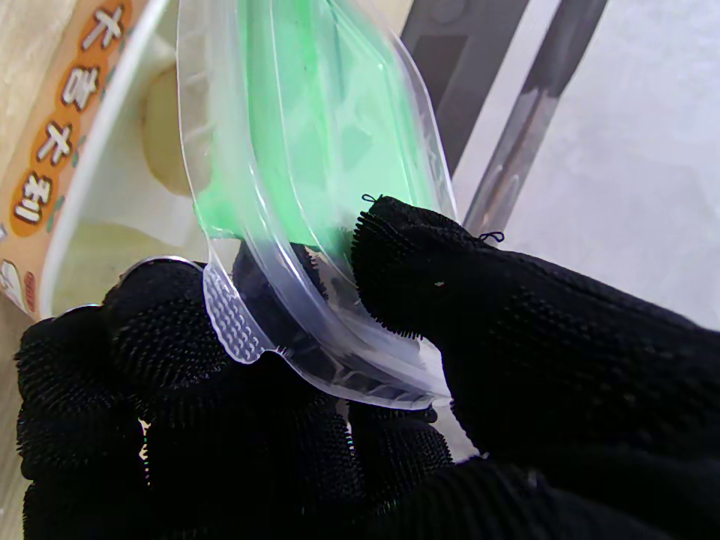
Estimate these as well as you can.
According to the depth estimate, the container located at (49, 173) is 13.0 cm from the camera.
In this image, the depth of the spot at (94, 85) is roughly 12.9 cm.
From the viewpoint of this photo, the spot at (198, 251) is 21.4 cm away.
